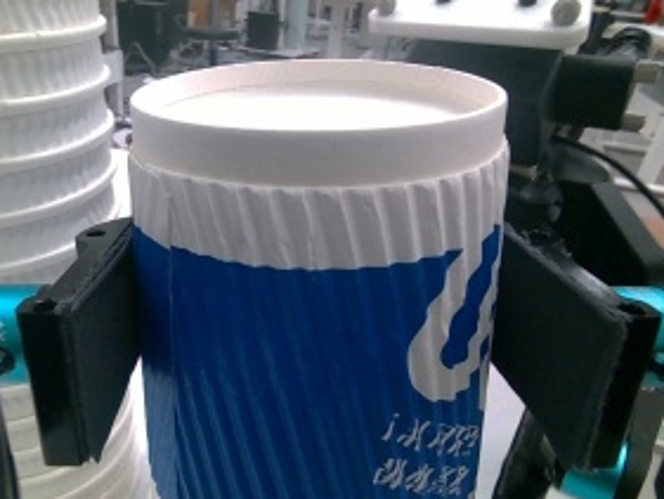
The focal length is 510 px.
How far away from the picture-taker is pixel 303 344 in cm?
6.9

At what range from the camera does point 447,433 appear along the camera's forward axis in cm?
7.9

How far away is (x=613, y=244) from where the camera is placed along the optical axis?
0.145m

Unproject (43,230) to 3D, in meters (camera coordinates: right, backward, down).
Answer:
(-0.080, -0.134, -0.005)

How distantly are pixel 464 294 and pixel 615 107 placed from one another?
0.093 m

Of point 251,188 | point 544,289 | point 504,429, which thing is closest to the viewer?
point 251,188

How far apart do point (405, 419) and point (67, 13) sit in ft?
0.401

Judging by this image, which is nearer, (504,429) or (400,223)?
(400,223)

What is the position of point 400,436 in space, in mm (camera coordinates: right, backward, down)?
(9, -75, 27)

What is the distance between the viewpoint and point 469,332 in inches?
3.07

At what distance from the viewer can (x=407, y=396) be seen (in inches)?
2.91

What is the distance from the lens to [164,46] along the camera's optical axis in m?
3.774

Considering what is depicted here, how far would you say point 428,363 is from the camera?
7.4cm

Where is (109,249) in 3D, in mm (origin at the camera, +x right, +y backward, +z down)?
(-37, -82, 0)

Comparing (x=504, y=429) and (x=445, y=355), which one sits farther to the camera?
(x=504, y=429)

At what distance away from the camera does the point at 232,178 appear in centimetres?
6.4

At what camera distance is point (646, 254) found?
0.456 feet

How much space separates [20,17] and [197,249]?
0.087m

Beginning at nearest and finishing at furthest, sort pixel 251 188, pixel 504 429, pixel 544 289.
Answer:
1. pixel 251 188
2. pixel 544 289
3. pixel 504 429

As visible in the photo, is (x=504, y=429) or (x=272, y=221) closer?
(x=272, y=221)

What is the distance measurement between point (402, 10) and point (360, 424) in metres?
0.112

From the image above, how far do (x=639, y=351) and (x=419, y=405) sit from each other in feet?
0.098
